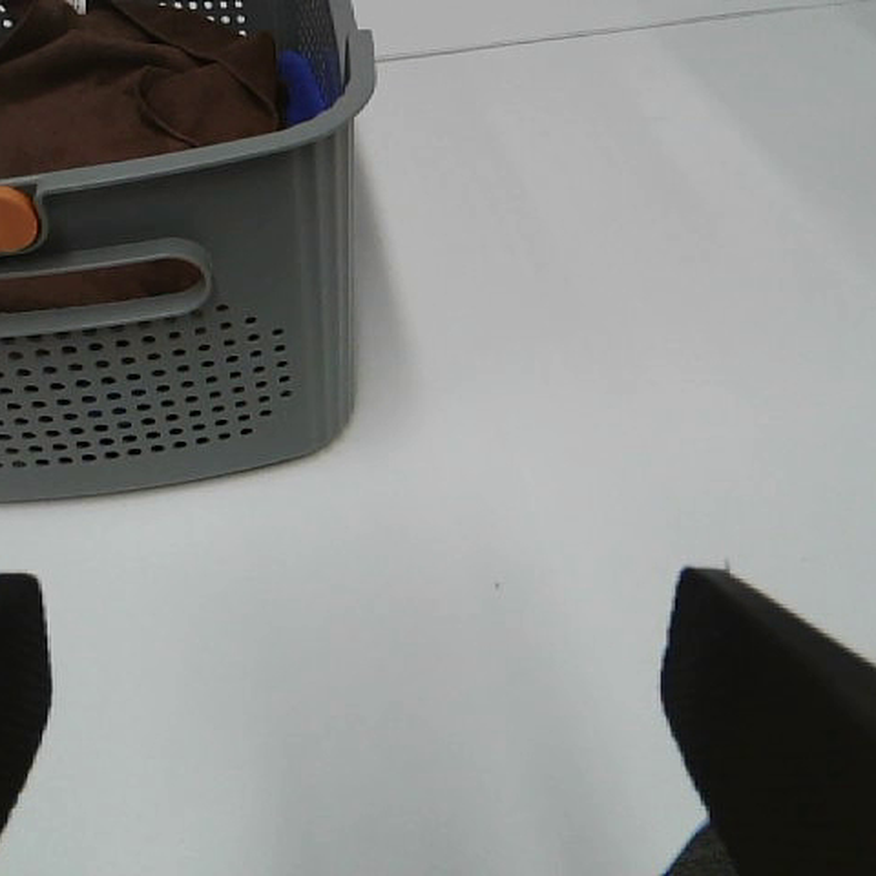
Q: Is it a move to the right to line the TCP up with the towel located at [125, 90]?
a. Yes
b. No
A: b.
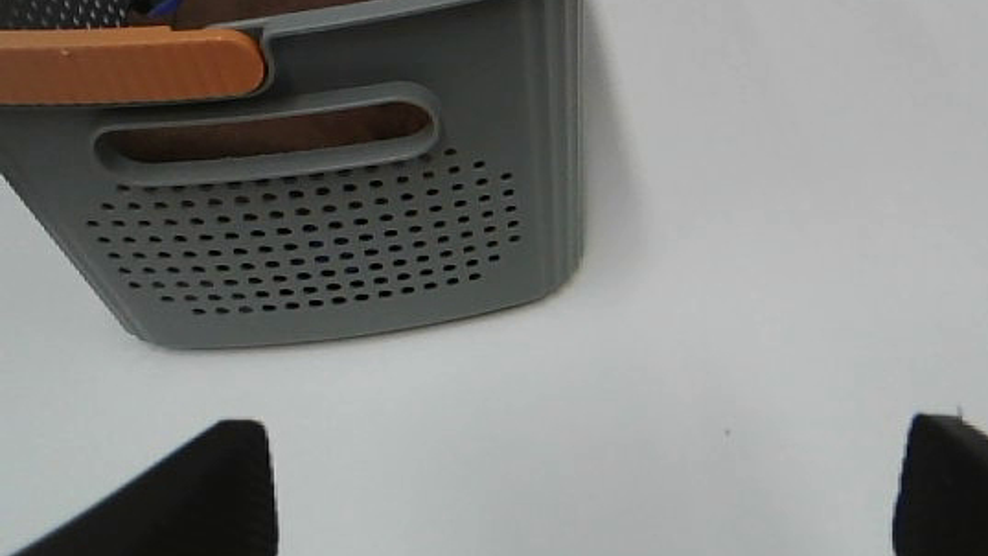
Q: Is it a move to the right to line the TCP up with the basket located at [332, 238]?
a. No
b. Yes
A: a.
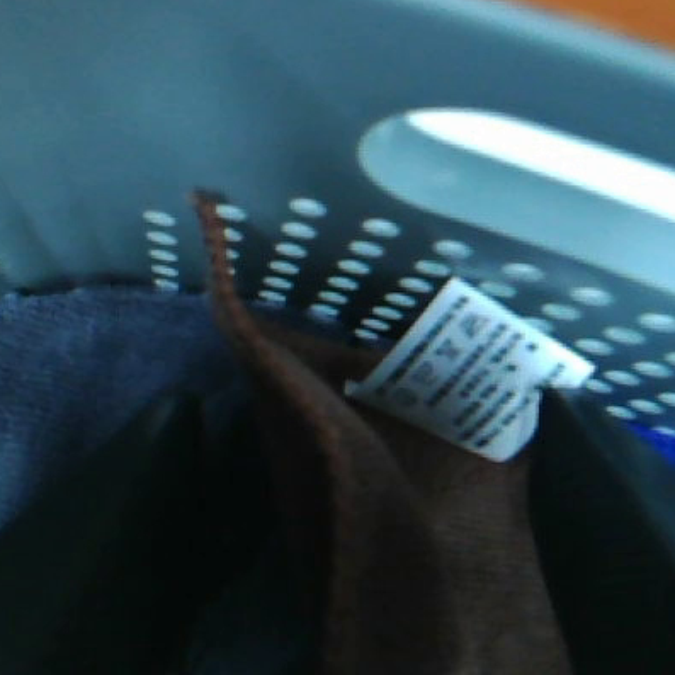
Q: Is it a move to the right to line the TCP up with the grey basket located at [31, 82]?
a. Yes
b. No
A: b.
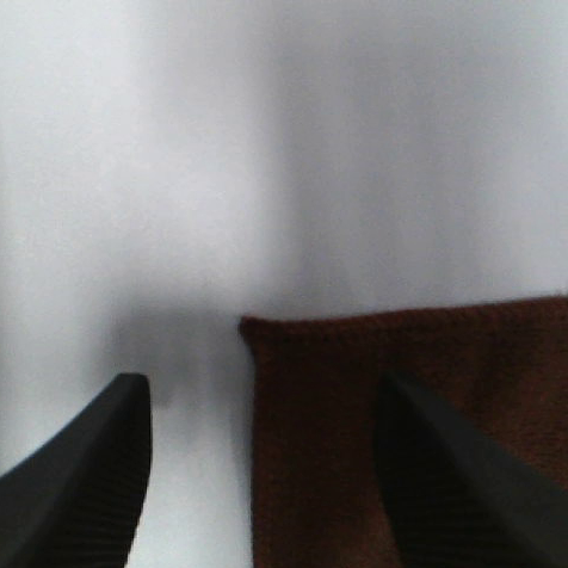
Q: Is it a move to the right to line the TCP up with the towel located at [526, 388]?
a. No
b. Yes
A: b.
